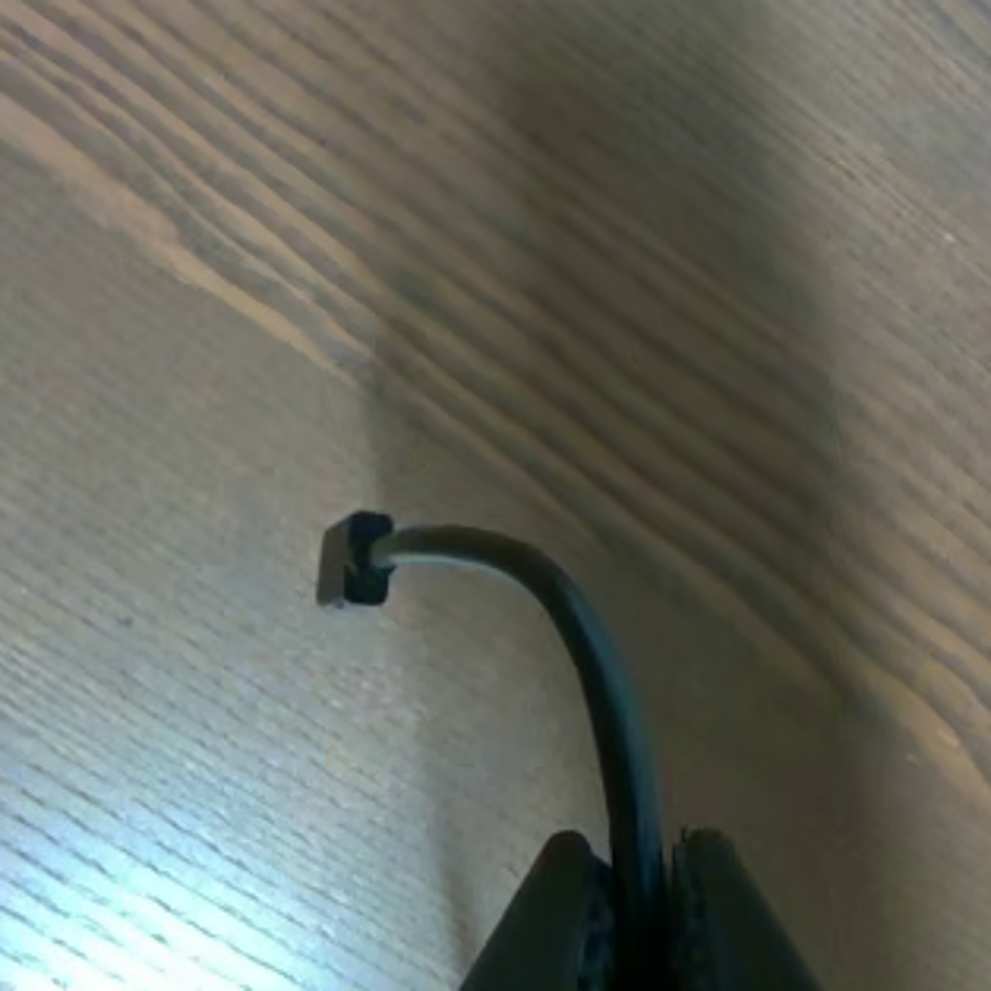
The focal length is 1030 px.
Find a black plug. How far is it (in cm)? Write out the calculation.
Position in the image: (351, 575)
Edge pixels: (352, 605), (357, 514)
Apparent size = sqrt((357 - 352)^2 + (605 - 514)^2) = 91 px
Physical size: about 2.2 cm
Depth = focal length * physical size / apparent size = 1030 * 2.2 / 91 = 24.9 cm
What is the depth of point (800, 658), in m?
0.28
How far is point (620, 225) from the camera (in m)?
0.27
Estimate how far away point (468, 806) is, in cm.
25.0
